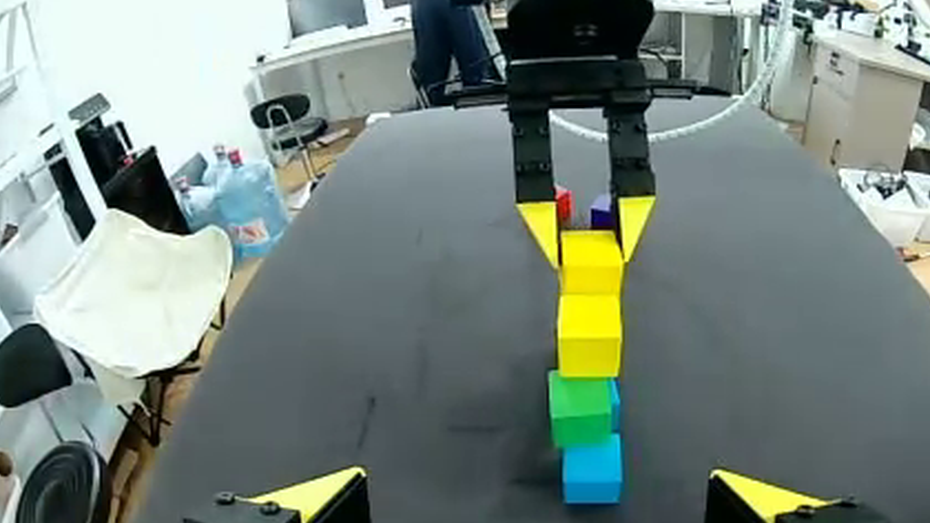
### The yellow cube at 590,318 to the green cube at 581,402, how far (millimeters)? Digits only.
42

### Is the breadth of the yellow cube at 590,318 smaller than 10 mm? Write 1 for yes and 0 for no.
0

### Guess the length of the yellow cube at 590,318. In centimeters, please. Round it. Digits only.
4

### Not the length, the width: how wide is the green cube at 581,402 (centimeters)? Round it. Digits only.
3

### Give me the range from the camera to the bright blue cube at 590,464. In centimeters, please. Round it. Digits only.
23

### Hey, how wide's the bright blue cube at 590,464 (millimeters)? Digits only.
30

